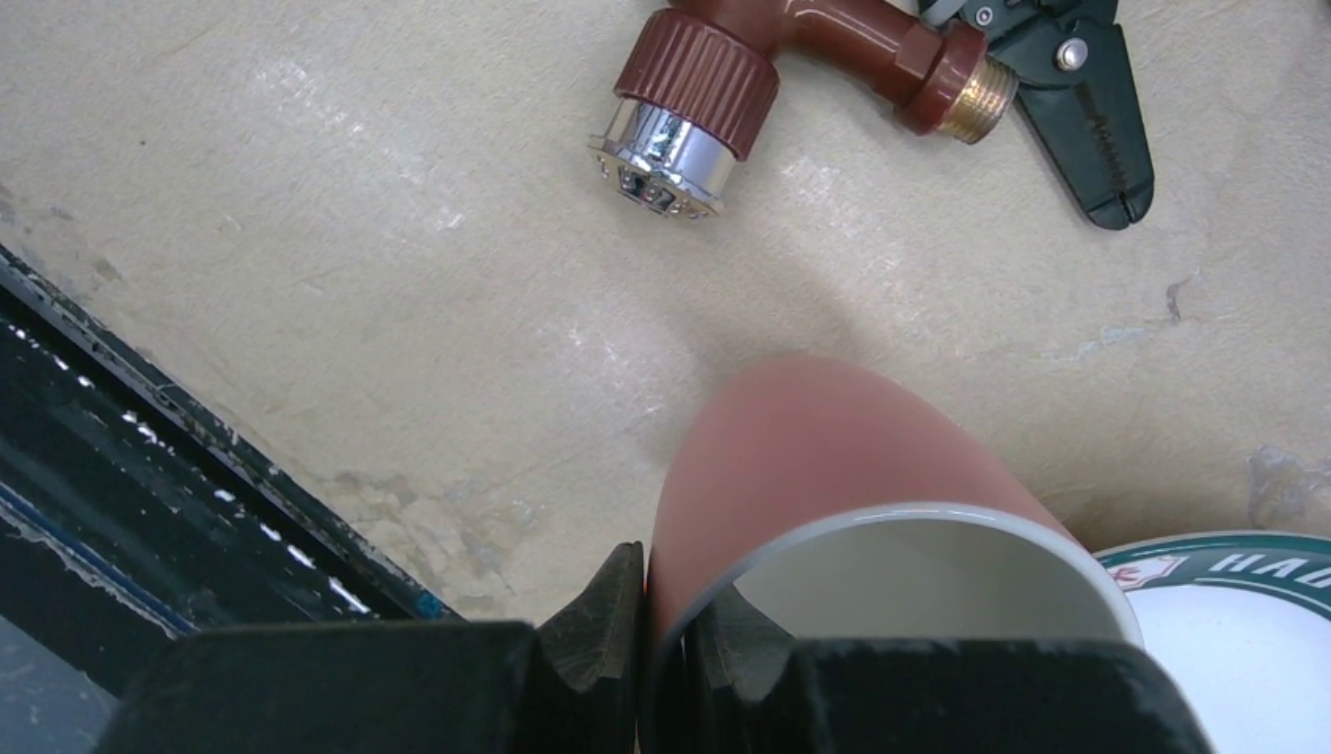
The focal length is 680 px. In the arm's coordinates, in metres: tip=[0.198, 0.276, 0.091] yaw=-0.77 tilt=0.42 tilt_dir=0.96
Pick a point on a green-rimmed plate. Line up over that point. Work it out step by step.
Green-rimmed plate: at (1226, 589)
Where the gripper would land: (684, 415)
Error right in the image ~ 0.161 m
Error up in the image ~ -0.038 m
Image right, in the arm's axes = (cos(yaw), sin(yaw)) = (cos(-0.77), sin(-0.77)) = (0.718, -0.696)
Image up, in the arm's axes = (-sin(yaw), cos(yaw)) = (0.696, 0.718)
Move = error right * image right + error up * image up = 0.161 * (0.718, -0.696) + (-0.038) * (0.696, 0.718) = (0.089, -0.139) m
Target = tip + move = (0.198, 0.276) + (0.089, -0.139) = (0.287, 0.137) m
Distance to move = sqrt(0.089**2 + (-0.139)**2) = 0.165 m
Lined up before moving (within 0.02 m)? 0.165 >= 0.02, so no
